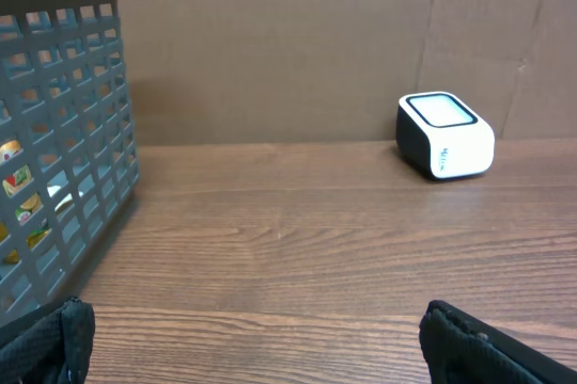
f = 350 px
Question: Are the gripper fingertips closer than 100 centimetres to the scanner? (Y/N)
Answer: Y

